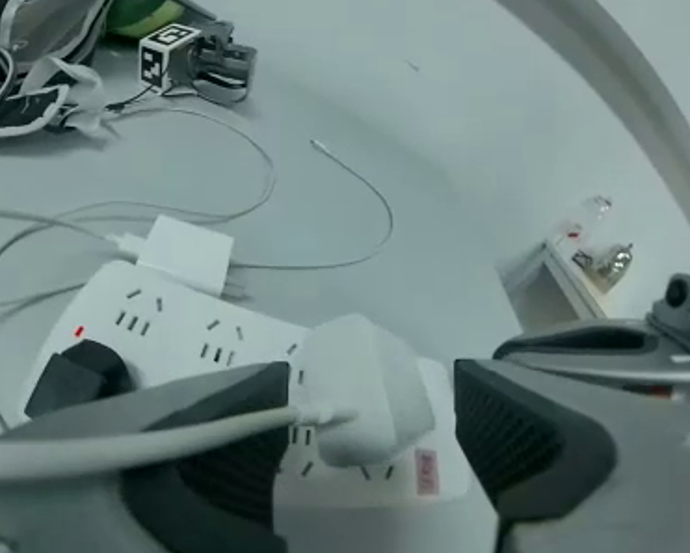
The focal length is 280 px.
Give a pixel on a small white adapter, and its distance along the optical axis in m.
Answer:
[188,254], 0.163 m

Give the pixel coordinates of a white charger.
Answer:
(363,395)

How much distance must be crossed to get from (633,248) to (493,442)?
1.440 meters

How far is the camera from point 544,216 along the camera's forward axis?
953 mm

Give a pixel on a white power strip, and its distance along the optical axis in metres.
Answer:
(175, 321), 0.135 metres

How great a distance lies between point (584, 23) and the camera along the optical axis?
0.480 metres

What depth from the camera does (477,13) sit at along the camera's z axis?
22.91 inches

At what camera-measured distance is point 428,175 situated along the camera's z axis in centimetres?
70.0

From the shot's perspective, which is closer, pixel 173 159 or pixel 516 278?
pixel 173 159

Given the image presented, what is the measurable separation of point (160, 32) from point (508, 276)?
140.9cm

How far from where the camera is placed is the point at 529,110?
0.728 meters

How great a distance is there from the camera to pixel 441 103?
79.3 centimetres

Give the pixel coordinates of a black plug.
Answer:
(82, 373)

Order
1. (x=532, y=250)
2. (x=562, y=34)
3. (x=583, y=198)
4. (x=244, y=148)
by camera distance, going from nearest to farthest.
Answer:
(x=244, y=148)
(x=562, y=34)
(x=583, y=198)
(x=532, y=250)

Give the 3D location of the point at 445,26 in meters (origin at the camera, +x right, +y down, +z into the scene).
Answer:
(0.304, -0.780, 0.635)

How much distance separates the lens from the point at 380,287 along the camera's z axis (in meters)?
0.288

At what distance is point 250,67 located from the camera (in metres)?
0.337

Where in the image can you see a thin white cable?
[358,172]

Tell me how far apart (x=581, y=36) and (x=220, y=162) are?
1129mm

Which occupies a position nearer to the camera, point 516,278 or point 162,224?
point 162,224

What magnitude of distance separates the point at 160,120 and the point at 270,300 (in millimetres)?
283

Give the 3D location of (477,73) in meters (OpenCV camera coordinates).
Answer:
(0.425, -0.655, 0.702)
